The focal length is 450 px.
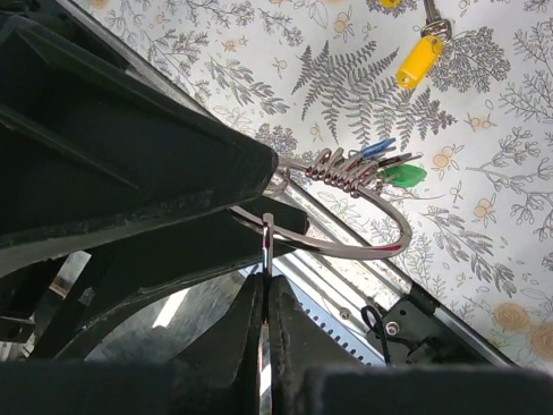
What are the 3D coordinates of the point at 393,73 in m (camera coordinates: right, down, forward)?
(0.106, -0.122, 0.406)

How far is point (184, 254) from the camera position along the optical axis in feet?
0.55

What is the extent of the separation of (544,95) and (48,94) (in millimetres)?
373

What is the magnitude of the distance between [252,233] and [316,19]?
1.061 ft

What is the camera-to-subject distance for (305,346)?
0.08m

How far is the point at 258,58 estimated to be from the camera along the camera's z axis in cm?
45.8

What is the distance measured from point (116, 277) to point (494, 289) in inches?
14.34

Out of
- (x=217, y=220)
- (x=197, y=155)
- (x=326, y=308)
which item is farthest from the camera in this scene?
(x=326, y=308)

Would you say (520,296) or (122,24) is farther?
(122,24)

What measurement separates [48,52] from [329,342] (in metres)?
0.10

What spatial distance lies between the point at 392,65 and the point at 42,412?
0.42 meters

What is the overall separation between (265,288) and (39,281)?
4.04 inches

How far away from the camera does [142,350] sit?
578 mm

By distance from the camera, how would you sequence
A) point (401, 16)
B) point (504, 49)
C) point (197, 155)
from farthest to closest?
point (401, 16) > point (504, 49) > point (197, 155)

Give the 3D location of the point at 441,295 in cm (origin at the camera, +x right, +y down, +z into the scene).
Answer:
(16.2, 8.7, 43.7)

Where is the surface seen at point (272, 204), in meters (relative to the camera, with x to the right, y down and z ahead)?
(-0.002, -0.001, 0.169)

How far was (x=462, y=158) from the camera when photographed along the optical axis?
1.310 feet

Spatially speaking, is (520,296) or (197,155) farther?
(520,296)

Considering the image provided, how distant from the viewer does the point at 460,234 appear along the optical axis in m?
0.41

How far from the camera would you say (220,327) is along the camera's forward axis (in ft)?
0.30

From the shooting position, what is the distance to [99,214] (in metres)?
0.11

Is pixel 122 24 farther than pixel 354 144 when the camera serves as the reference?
Yes

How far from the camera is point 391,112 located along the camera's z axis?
1.364 ft
